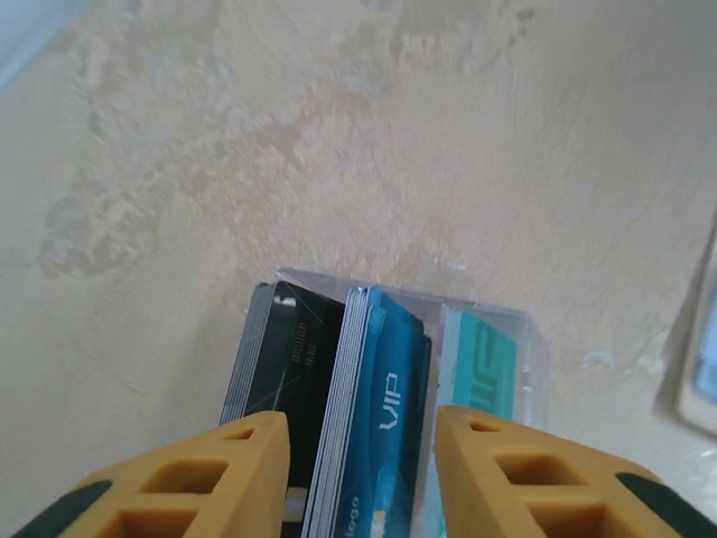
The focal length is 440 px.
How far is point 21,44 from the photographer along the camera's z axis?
35.2cm

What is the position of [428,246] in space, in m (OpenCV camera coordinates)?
(0.040, -0.011, 0.236)

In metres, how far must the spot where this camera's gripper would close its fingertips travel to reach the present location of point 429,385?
0.080

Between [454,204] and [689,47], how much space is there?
173 millimetres

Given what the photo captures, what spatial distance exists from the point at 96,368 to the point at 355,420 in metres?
0.169

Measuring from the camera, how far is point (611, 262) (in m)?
0.218

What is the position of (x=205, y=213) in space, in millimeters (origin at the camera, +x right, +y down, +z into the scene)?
(-90, -32, 265)

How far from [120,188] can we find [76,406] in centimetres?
13.5

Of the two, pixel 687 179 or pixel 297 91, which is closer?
pixel 687 179

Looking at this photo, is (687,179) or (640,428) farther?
(687,179)

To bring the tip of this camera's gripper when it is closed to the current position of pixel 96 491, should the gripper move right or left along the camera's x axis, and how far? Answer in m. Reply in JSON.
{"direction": "left", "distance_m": 0.037}

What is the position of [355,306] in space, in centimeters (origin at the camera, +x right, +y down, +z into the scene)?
(0.1, 1.5, 15.9)

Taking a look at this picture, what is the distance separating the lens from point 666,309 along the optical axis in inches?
8.13

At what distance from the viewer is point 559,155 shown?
244mm

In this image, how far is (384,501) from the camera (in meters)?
0.157

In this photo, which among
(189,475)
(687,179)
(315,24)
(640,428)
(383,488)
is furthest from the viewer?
(315,24)

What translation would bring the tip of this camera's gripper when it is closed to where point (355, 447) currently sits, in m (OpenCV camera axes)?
(0.000, 0.027, 0.054)

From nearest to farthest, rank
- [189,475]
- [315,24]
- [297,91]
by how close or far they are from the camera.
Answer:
[189,475] < [297,91] < [315,24]

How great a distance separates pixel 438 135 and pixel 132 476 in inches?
9.44

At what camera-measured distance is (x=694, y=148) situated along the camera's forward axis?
0.766 feet

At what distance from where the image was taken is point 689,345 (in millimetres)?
196

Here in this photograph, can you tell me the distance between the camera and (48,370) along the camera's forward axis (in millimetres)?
243

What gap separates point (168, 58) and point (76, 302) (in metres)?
0.187

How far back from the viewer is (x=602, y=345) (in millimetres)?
205

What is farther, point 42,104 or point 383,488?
point 42,104

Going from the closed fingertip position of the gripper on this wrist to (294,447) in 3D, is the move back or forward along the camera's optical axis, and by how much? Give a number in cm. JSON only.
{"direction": "forward", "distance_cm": 6.1}

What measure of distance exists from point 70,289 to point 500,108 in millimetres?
280
